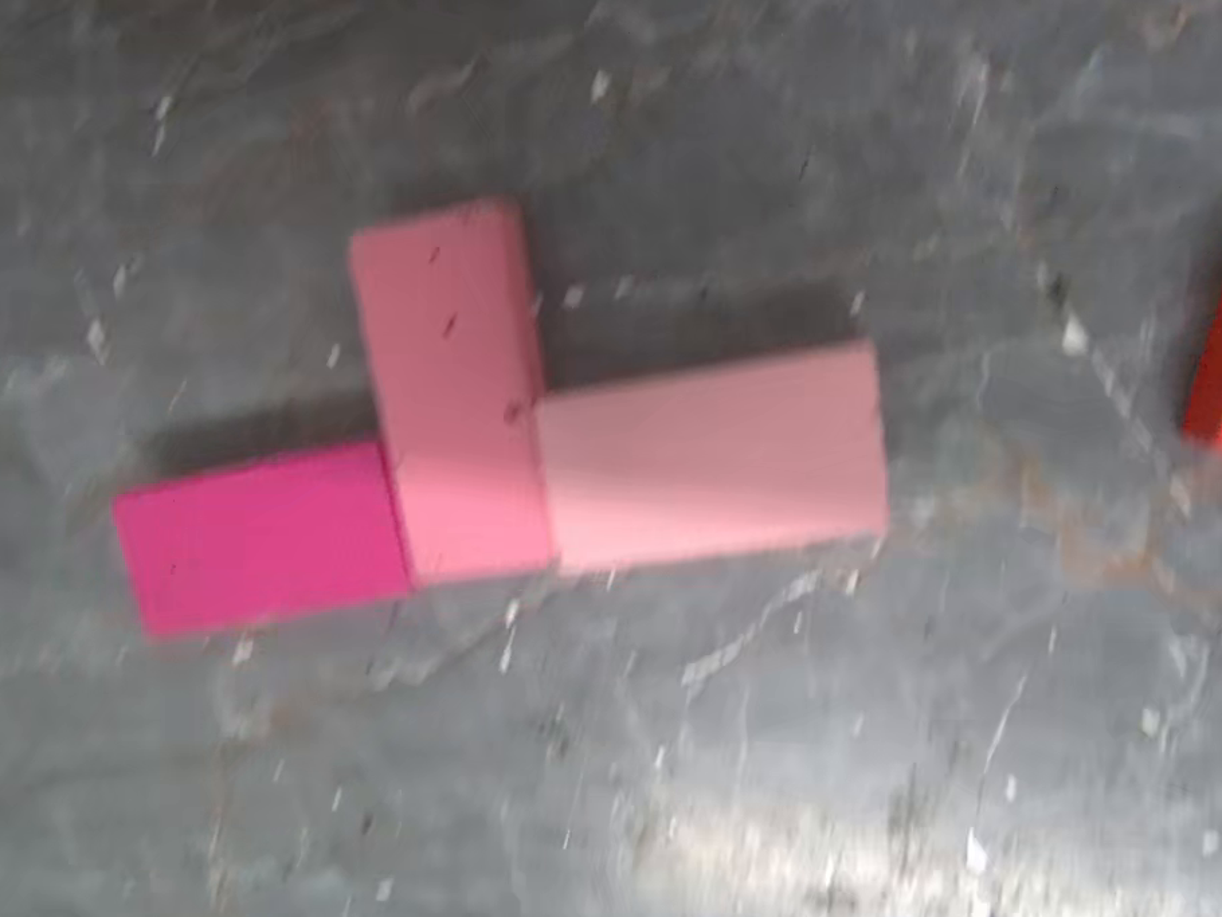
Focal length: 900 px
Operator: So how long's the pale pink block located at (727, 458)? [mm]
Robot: Roughly 59 mm.
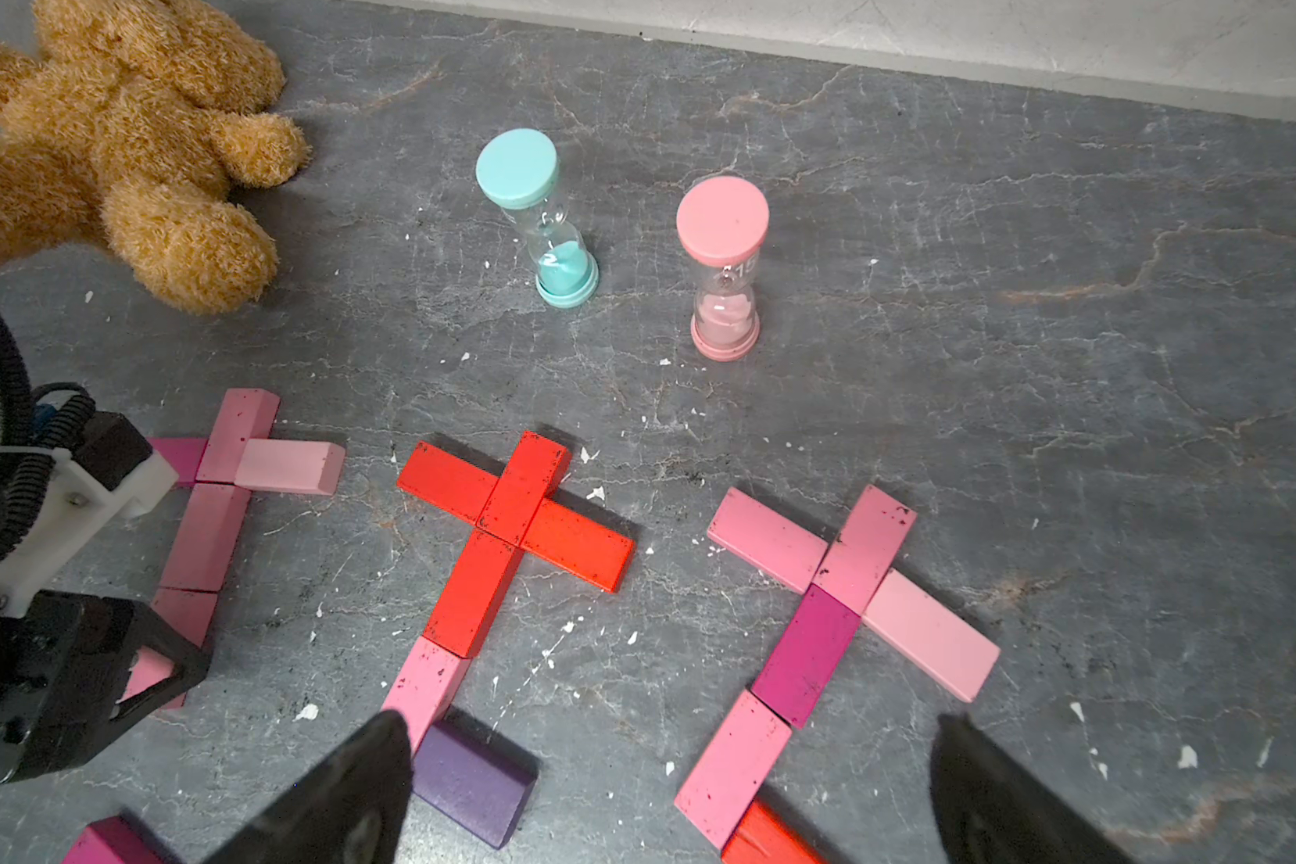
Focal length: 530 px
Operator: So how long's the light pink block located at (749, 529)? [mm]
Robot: Roughly 59 mm.
